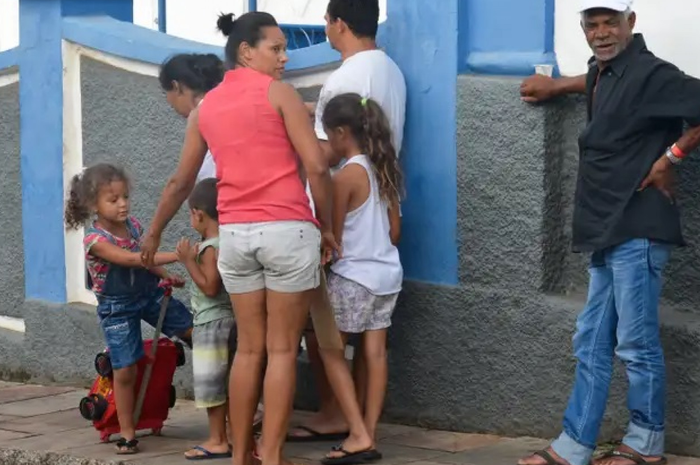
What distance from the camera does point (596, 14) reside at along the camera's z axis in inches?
435

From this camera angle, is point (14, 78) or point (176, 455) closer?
point (176, 455)

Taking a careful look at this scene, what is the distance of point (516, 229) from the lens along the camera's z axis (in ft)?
41.3

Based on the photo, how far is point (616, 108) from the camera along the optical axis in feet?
36.2

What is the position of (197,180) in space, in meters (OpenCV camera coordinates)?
(-0.58, -0.20, 12.70)

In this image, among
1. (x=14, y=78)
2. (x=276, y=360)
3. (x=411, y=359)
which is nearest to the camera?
(x=276, y=360)

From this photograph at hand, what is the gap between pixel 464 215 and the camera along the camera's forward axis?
1286 centimetres

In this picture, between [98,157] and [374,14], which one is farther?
[98,157]

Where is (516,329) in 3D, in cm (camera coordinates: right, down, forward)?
(63, 37, 1260)

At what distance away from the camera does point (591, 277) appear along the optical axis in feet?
37.7

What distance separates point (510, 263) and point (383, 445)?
84 centimetres

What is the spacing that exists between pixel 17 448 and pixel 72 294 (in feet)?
9.18

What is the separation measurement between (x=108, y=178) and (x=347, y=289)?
1.01 metres

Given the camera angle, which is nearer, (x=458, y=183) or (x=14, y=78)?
(x=458, y=183)

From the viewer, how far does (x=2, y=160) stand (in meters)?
16.2

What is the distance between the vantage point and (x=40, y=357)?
1594cm

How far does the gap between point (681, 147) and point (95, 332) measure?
5.11 meters

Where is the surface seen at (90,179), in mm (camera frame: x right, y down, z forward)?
(-973, -199, 12558)

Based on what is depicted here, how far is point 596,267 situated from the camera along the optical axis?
449 inches

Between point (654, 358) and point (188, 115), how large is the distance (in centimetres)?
241

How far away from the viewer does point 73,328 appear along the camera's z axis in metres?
15.6

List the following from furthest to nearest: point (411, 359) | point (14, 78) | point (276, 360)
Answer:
1. point (14, 78)
2. point (411, 359)
3. point (276, 360)

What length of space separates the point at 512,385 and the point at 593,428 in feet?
4.29
